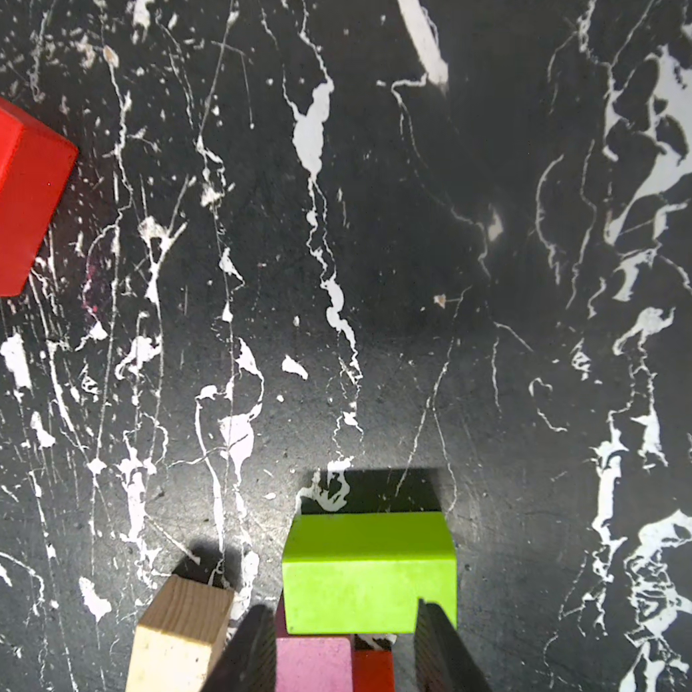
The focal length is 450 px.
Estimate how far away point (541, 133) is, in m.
0.154
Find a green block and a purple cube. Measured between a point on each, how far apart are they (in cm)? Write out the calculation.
Green block: at (363, 565), depth ≈ 15.3 cm
Purple cube: at (315, 659), depth ≈ 16.2 cm
Offset across the image ≈ 3.9 cm
Depth offset = 16.2 - 15.3 = 0.9 cm
Distance = √(offset across the image² + depth offset²) = √(3.9² + 0.9²) = 4.0 cm
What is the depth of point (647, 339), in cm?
16.4
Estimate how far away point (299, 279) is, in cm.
16.7
